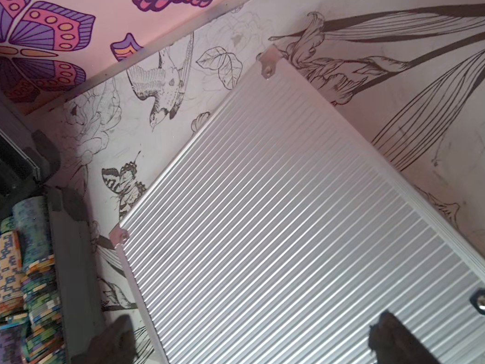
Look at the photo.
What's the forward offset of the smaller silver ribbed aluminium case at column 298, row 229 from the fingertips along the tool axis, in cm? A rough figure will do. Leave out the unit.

9

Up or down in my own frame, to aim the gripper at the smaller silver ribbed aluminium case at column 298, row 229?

down

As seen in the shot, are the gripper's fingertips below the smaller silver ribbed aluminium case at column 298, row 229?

yes

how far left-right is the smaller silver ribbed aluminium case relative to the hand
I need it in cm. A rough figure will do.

right: 3

